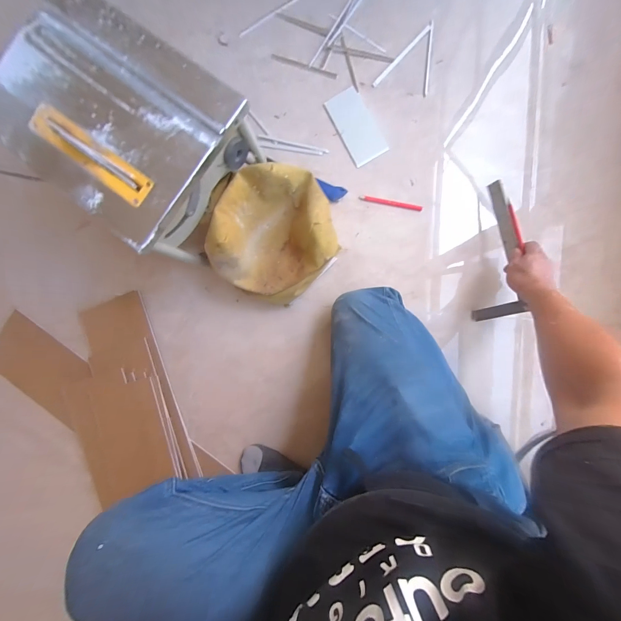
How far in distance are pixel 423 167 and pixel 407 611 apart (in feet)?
2.541

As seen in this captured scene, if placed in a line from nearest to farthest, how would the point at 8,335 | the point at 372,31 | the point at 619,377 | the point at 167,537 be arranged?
the point at 619,377 < the point at 167,537 < the point at 372,31 < the point at 8,335

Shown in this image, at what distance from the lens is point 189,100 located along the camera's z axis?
0.459 metres

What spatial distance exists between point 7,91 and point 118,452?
2.548ft

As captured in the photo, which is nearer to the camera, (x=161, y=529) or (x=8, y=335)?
(x=161, y=529)

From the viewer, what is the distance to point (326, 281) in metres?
0.704

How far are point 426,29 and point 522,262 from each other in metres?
0.627

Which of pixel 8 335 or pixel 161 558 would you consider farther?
pixel 8 335

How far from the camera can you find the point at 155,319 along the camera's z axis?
2.455ft

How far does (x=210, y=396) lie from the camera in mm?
740

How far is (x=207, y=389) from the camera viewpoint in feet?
2.428

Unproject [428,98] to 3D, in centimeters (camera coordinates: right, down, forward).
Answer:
(28.9, -51.9, 69.1)

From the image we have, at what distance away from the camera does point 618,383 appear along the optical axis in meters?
0.304

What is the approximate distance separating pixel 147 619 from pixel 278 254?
58.2cm

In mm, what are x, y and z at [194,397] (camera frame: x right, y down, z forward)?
(-304, 228, 740)

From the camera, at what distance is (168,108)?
1.509 feet

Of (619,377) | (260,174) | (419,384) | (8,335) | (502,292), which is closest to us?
(619,377)

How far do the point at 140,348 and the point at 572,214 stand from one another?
45.48 inches

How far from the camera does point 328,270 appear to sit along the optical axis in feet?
2.302

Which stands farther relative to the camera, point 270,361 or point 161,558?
point 270,361

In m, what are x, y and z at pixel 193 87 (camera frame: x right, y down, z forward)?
(-0.191, -0.362, 0.458)

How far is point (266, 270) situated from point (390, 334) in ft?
1.021

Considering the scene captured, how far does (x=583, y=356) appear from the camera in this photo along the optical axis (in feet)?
1.119
